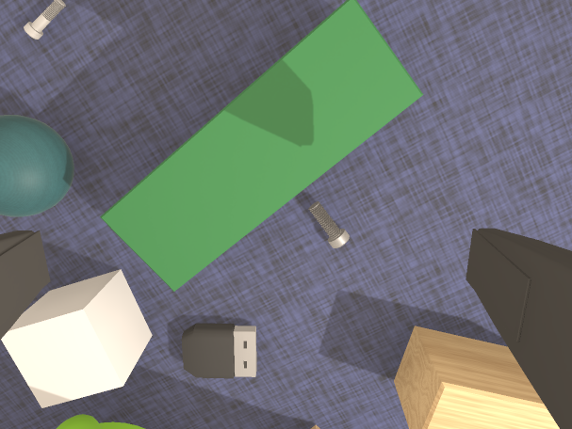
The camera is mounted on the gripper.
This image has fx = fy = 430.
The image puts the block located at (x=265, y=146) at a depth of 146 mm.
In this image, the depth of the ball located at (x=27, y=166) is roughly 156 mm.
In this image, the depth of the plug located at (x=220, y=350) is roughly 206 mm.
